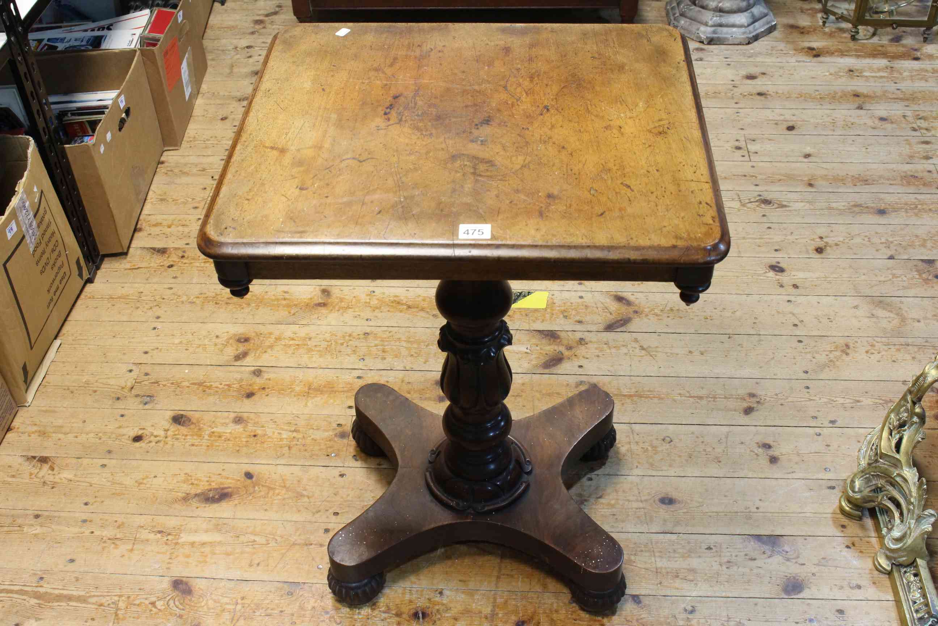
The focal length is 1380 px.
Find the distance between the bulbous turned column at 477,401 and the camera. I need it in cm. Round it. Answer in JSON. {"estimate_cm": 214}
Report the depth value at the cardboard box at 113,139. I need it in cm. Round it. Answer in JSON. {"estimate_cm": 282}
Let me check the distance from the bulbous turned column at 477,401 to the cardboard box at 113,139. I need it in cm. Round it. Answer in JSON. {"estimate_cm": 111}
